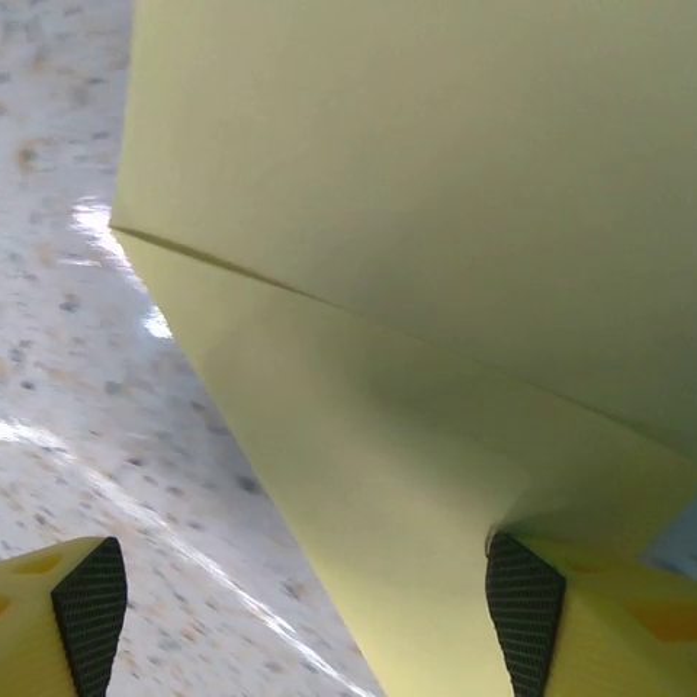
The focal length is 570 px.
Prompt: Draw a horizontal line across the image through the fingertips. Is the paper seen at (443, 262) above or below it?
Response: above

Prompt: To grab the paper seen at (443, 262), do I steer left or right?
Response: right

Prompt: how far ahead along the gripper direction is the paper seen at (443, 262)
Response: about 0.4 inches

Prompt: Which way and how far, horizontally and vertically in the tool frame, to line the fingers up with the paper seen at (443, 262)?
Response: 0.8 inches right, then 1.9 inches up

